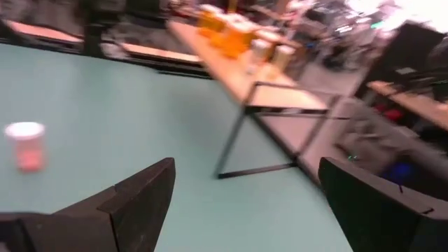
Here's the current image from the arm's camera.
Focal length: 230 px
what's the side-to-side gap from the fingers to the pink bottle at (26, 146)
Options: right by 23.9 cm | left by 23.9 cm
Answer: left by 23.9 cm
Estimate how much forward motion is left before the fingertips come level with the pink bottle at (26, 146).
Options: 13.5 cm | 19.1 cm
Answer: 13.5 cm
